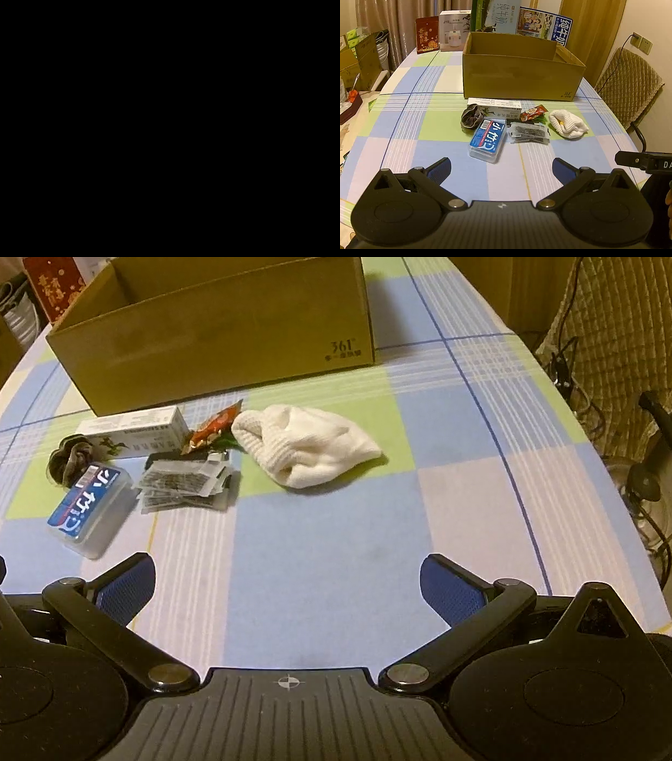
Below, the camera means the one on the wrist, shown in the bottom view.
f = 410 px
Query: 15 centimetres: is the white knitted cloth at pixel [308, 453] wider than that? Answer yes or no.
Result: no
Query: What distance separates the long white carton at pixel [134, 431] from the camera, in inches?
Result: Approximately 14.9 inches.
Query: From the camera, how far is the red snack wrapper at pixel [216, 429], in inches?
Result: I'd say 14.3 inches.
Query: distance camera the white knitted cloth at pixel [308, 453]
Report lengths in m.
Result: 0.308 metres.
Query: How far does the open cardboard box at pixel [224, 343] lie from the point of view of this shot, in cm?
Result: Its depth is about 39.1 centimetres.
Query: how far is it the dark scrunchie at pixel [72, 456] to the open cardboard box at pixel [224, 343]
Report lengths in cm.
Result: Close to 18.7 centimetres.
